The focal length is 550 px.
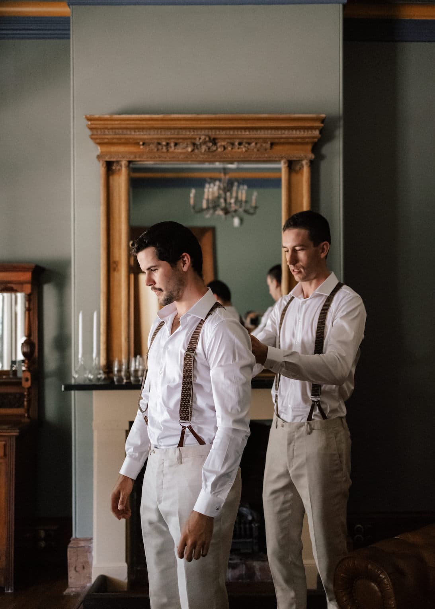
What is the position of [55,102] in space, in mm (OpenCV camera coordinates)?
(-1062, -1320, 3623)

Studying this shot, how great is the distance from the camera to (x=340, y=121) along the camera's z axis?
3.21 metres

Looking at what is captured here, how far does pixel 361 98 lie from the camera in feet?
11.8

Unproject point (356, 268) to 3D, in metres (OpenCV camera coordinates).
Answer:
(0.90, -0.24, 3.58)

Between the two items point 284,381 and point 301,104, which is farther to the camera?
point 301,104

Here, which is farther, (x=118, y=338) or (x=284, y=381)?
(x=118, y=338)

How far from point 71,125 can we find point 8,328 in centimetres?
130

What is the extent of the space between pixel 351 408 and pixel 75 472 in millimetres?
1736

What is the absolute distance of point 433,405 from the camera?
359 cm

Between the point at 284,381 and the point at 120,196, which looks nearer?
the point at 284,381

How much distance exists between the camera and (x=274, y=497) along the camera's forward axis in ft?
7.36

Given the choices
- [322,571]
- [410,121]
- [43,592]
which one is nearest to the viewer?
[322,571]

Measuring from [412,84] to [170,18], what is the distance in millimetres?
1608

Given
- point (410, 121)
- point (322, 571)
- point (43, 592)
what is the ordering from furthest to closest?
point (410, 121)
point (43, 592)
point (322, 571)

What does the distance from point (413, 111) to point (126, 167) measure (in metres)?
1.91

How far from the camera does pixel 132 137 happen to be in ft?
10.3

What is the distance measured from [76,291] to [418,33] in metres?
2.74

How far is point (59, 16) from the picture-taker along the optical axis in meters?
3.56

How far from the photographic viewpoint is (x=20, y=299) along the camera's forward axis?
348 cm

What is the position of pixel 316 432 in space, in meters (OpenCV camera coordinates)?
(0.38, 0.49, 2.15)

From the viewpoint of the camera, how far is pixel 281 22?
3.20 meters

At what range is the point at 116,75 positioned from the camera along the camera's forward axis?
10.5 ft

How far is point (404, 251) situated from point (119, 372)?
1.96m
